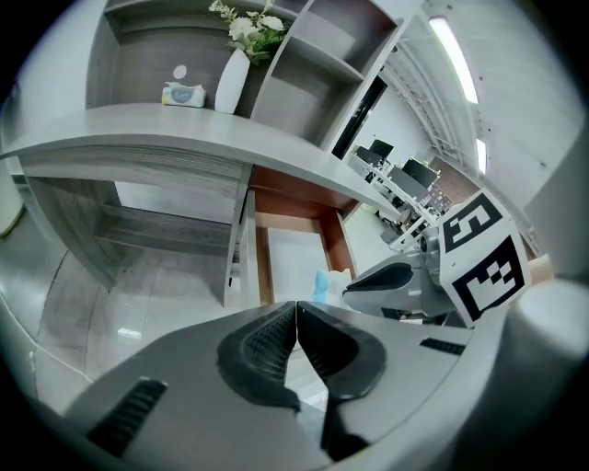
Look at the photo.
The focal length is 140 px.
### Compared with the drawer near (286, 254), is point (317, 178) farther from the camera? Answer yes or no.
No.

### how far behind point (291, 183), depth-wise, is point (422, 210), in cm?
125.8

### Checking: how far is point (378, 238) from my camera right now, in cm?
196.1

